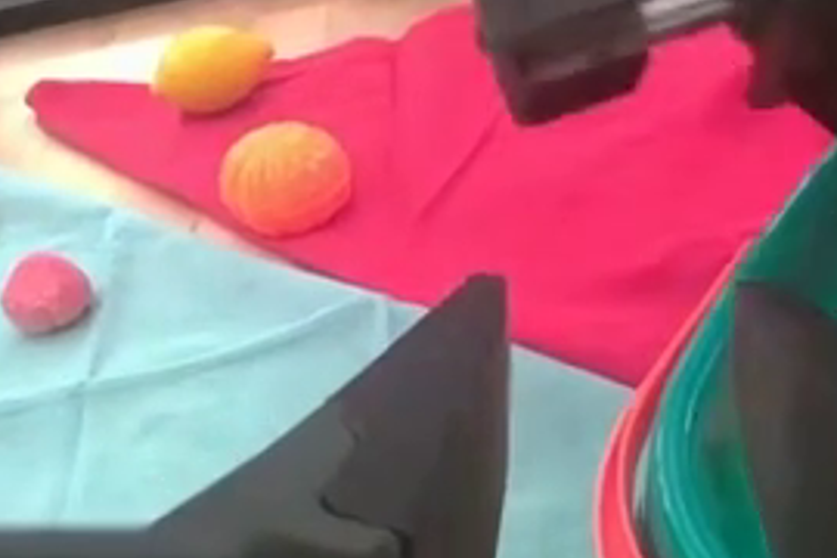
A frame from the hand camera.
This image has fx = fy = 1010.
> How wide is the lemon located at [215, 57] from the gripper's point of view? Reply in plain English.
To fit around the lemon located at [215, 57], the fingers should spread 4.7 cm.
